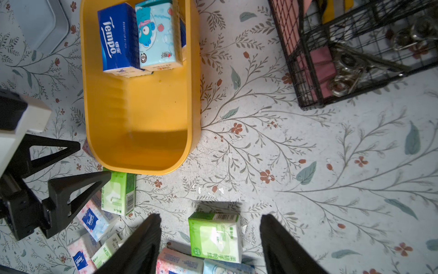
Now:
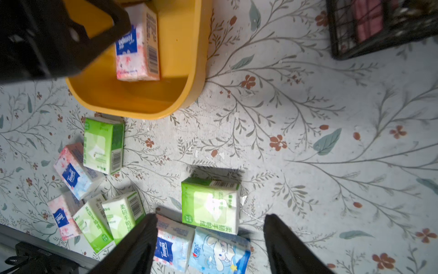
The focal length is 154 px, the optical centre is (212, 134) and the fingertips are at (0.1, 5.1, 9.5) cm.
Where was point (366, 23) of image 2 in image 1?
[317, 85]
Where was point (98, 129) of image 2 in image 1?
[114, 177]
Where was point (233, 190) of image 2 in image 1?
[233, 222]
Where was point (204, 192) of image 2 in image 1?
[209, 226]
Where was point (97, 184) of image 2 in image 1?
[112, 225]
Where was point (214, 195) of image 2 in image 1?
[217, 228]
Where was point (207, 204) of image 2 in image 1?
[212, 237]
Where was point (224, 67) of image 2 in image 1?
[215, 118]
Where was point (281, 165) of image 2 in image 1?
[272, 196]
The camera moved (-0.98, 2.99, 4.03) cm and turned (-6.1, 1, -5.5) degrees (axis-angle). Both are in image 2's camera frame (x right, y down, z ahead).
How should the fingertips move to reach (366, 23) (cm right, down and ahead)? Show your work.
Match in image 1: (317, 85)
Lens distortion: small
Corrected for the turn = (317, 85) rotated by (6.1, -1, 5.5) degrees = (322, 78)
Parallax in y = 78 - 23 = 55 px
Pixels from centre = 78 - 134 = -56 px
Depth = (focal length * move down - pixels from centre * move ahead) / parallax = (154 * 2.99 - (-56) * 4.03) / 55 = (460.46 - (-225.68)) / 55 = 686.14 / 55 = 12.5 cm
Right of the camera ≈ 12.6 cm
Down from the camera ≈ -8.4 cm
Offset = (right, down, depth) - fingertips = (12.6, -8.4, 12.5) - (0.1, 5.1, 9.5) = (12.5, -13.5, 3.0) cm
Between the fingers? no
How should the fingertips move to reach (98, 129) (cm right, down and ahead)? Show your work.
Match in image 1: (114, 177)
Lens distortion: small, but non-square pixels can throw off triangulation
Depth ≈ 22.4 cm
Right of the camera = (x - centre x) * depth / focal length = (98 - 212) * 22.4 / 154 = -16.6 cm
Down from the camera = (y - centre y) * depth / focal length = (129 - 134) * 22.4 / 154 = -0.7 cm
Offset = (right, down, depth) - fingertips = (-16.6, -0.7, 22.4) - (0.1, 5.1, 9.5) = (-16.7, -5.8, 12.9) cm
Between the fingers? no
